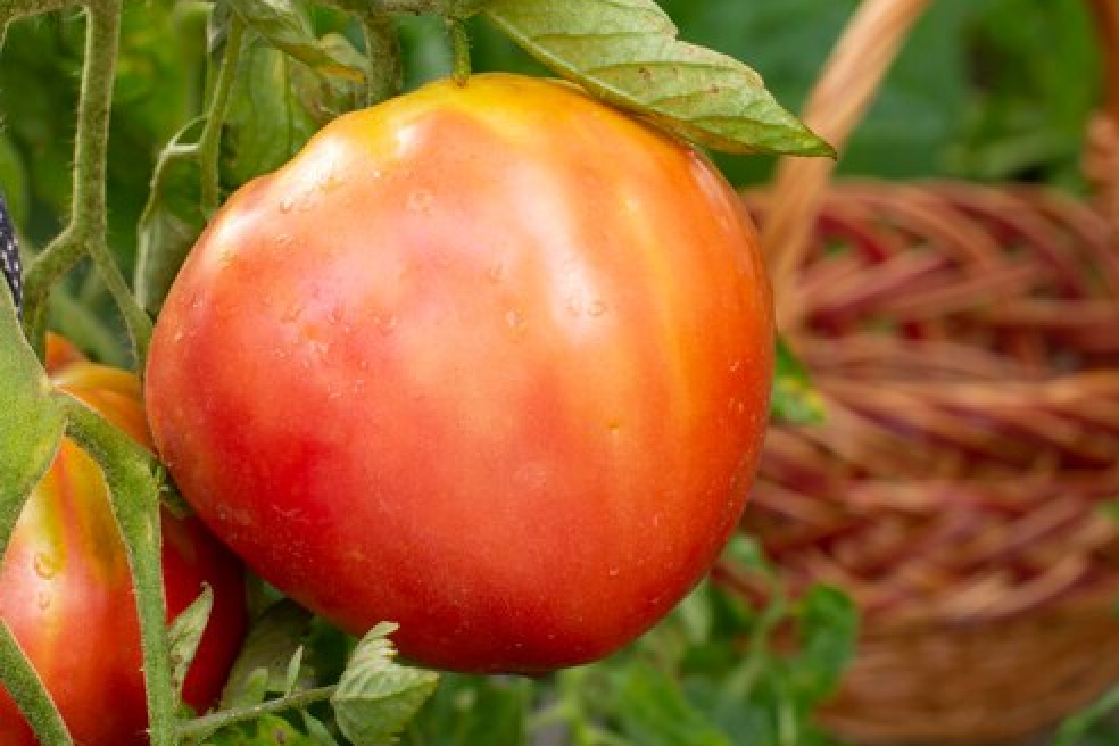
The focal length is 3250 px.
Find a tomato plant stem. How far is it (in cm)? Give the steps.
Location: (219, 119)
Edge pixels: (203, 214), (235, 17)
Apparent size = sqrt((235 - 203)^2 + (214 - 17)^2) = 200 px
Actual size ≈ 3.3 cm
Distance from the camera = focal length * actual size / apparent size = 3250 * 3.3 / 200 = 53.6 cm
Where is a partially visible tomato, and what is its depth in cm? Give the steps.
Location: (474, 371)
Edge pixels: (151, 403), (769, 344)
Apparent size = sqrt((769 - 151)^2 + (403 - 344)^2) = 621 px
Actual size ≈ 9.3 cm
Distance from the camera = focal length * actual size / apparent size = 3250 * 9.3 / 621 = 48.7 cm
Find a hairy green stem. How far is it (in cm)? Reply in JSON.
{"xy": [87, 185], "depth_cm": 51.2}
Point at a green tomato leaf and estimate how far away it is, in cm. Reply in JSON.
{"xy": [628, 42], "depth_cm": 50.0}
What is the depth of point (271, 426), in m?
0.484
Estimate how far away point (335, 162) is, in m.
0.491
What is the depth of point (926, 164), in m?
1.808
